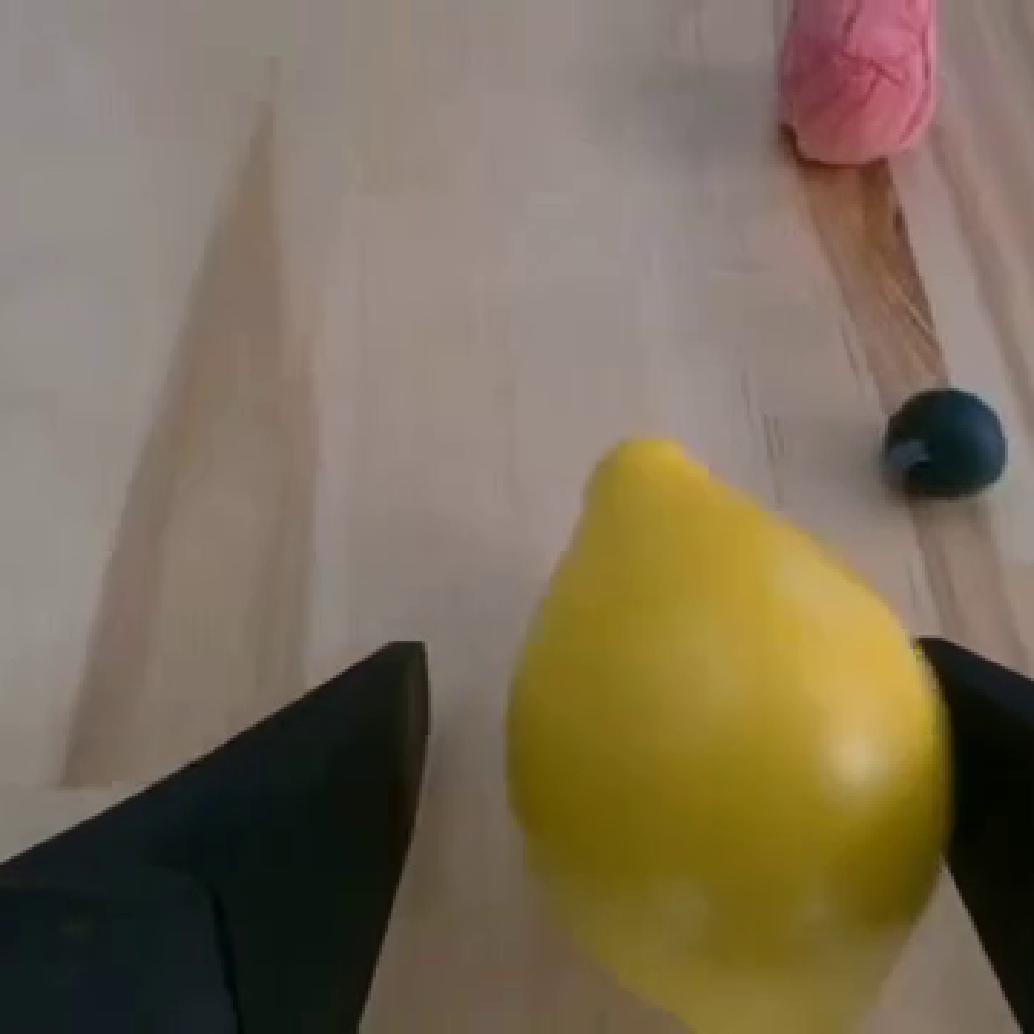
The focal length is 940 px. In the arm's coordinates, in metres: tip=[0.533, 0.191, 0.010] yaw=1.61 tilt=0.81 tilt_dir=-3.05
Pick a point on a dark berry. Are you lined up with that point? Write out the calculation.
Dark berry: pixel (946, 443)
Going straight down, the gripper lands at: (681, 680)
Error right in the picture ≈ 0.035 m
Error up in the picture ≈ 0.033 m
Picture right, in the arm's axes = (cos(yaw), sin(yaw)) = (cos(1.61), sin(1.61)) = (-0.039, 0.999)
Picture up, in the arm's axes = (-sin(yaw), cos(yaw)) = (-0.999, -0.039)
Move = error right × picture right + error up × picture up = 0.035 × (-0.039, 0.999) + 0.033 × (-0.999, -0.039) = (-0.034, 0.034) m
New position = tip + move = (0.533, 0.191) + (-0.034, 0.034) = (0.499, 0.225) m
Length of the move = √((-0.034)² + 0.034²) = 0.048 m
Lined up (within 0.02 m)? 0.048 ≥ 0.02, so no
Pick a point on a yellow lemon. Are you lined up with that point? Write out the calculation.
Yellow lemon: pixel (719, 762)
Going straight down, the gripper lands at: (681, 680)
Error right in the picture ≈ 0.001 m
Error up in the picture ≈ -0.016 m
Picture right, in the arm's axes = (cos(yaw), sin(yaw)) = (cos(1.61), sin(1.61)) = (-0.039, 0.999)
Picture up, in the arm's axes = (-sin(yaw), cos(yaw)) = (-0.999, -0.039)
Move = error right × picture right + error up × picture up = 0.001 × (-0.039, 0.999) + (-0.016) × (-0.999, -0.039) = (0.016, 0.002) m
New position = tip + move = (0.533, 0.191) + (0.016, 0.002) = (0.549, 0.193) m
Length of the move = √(0.016² + 0.002²) = 0.016 m
Lined up (within 0.02 m)? 0.016 < 0.02, so yes
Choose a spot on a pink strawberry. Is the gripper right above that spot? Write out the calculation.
Pink strawberry: pixel (860, 73)
Going straight down, the gripper lands at: (681, 680)
Error right in the picture ≈ 0.030 m
Error up in the picture ≈ 0.092 m
Picture right, in the arm's axes = (cos(yaw), sin(yaw)) = (cos(1.61), sin(1.61)) = (-0.039, 0.999)
Picture up, in the arm's axes = (-sin(yaw), cos(yaw)) = (-0.999, -0.039)
Move = error right × picture right + error up × picture up = 0.030 × (-0.039, 0.999) + 0.092 × (-0.999, -0.039) = (-0.093, 0.026) m
New position = tip + move = (0.533, 0.191) + (-0.093, 0.026) = (0.440, 0.217) m
Length of the move = √((-0.093)² + 0.026²) = 0.097 m
Lined up (within 0.02 m)? 0.097 ≥ 0.02, so no
